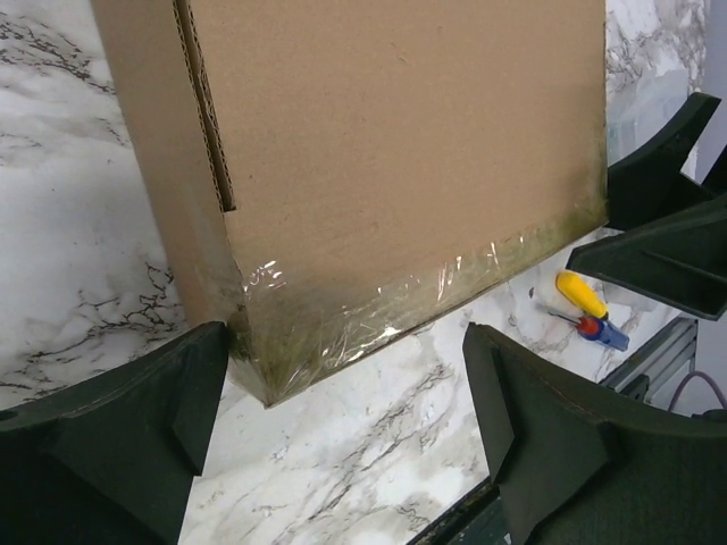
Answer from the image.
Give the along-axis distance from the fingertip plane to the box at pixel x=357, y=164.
Approximately 4.7 cm
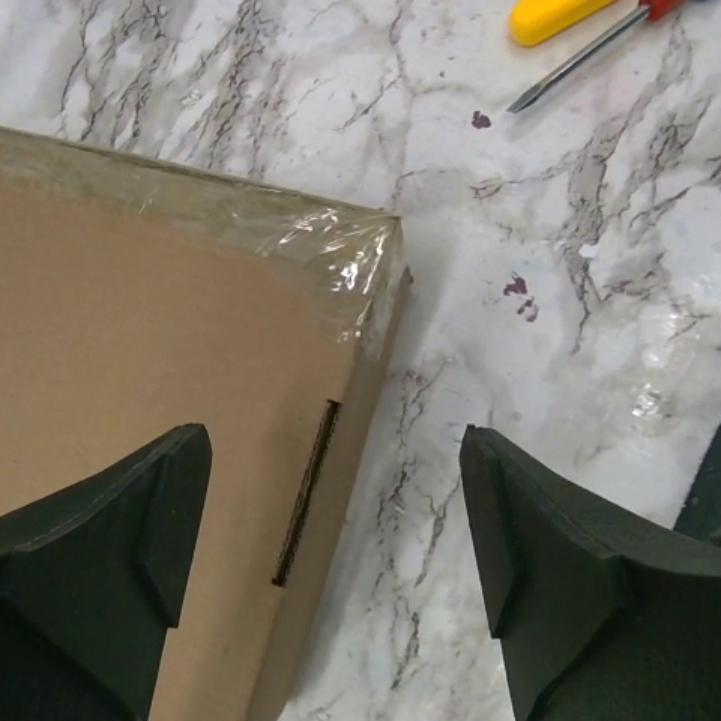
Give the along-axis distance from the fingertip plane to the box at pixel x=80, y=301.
Approximately 6.9 cm
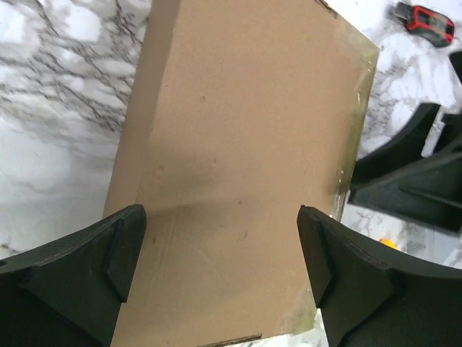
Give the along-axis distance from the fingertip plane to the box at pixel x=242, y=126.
Approximately 6.1 cm
